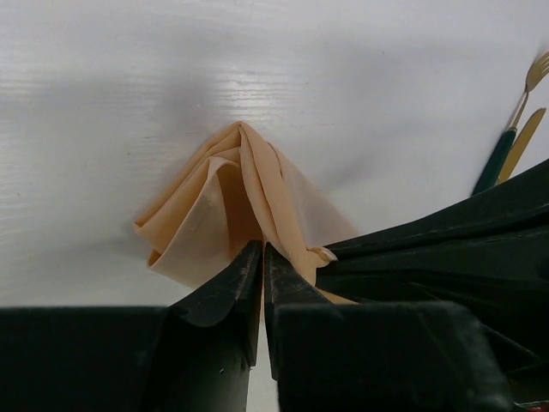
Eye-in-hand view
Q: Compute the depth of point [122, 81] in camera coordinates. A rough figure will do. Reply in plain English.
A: Point [122, 81] has a depth from the camera of 15 cm.
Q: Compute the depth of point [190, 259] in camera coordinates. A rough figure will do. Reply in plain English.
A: Point [190, 259] has a depth from the camera of 16 cm.
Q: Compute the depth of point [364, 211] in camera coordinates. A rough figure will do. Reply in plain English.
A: Point [364, 211] has a depth from the camera of 25 cm.
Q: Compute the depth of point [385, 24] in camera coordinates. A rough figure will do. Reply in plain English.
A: Point [385, 24] has a depth from the camera of 22 cm.
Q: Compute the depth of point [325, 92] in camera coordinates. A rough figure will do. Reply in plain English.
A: Point [325, 92] has a depth from the camera of 21 cm.
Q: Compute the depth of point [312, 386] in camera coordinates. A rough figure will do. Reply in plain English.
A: Point [312, 386] has a depth from the camera of 3 cm.
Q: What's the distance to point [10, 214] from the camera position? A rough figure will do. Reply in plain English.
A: By my estimate, point [10, 214] is 13 cm from the camera.
